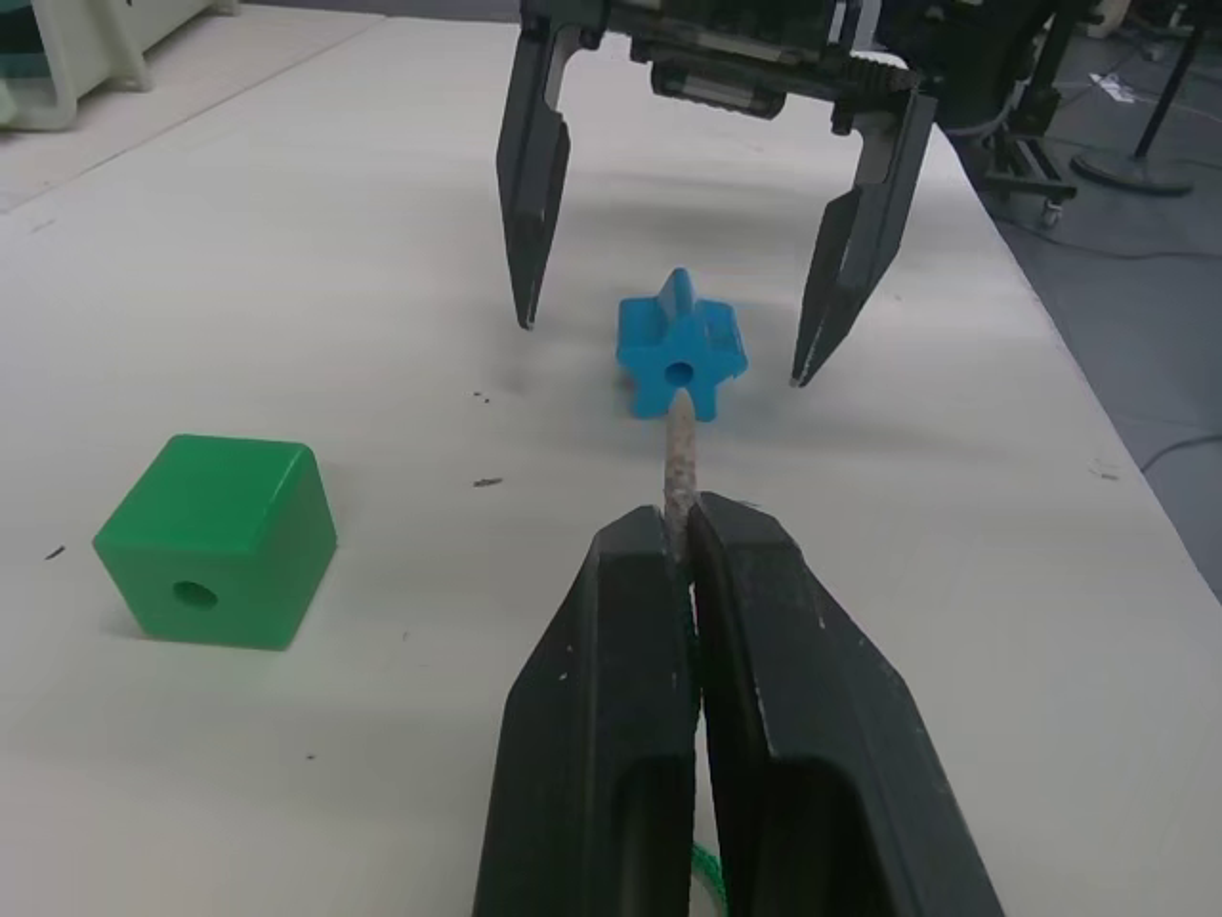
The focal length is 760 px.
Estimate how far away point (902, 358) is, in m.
0.236
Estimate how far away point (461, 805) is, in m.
0.123
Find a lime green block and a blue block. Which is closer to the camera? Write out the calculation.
Lime green block: at (218, 545), depth ≈ 12.7 cm
Blue block: at (680, 342), depth ≈ 19.0 cm
Compare the depths: 12.7 < 19.0
Closer: lime green block
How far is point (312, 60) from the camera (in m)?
0.488
